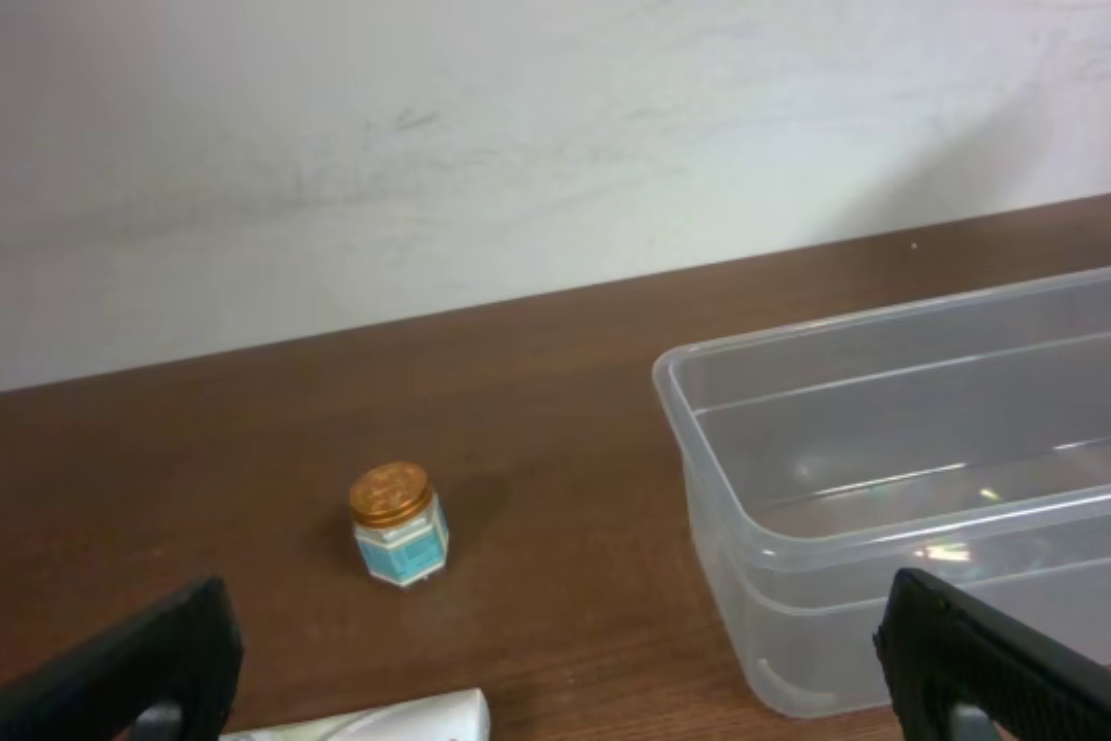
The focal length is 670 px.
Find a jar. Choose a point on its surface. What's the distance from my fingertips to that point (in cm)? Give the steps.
Where the fingertips would meet: at (559, 608), depth: about 9.5 cm
Jar: at (402, 534), depth: about 31.5 cm
Ahead = object depth - fingertip depth = 31.5 - 9.5 = 22.0 cm
Right of the fingertips: about -7.7 cm
Down from the fingertips: about 4.3 cm
Total distance = sqrt(ahead^2 + right^2 + down^2) = sqrt(22.0^2 + (-7.7)^2 + 4.3^2) = 23.7 cm
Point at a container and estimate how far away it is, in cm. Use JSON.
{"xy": [968, 435], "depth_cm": 34.0}
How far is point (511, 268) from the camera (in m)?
0.61
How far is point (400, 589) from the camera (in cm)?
33.3
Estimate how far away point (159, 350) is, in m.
0.60
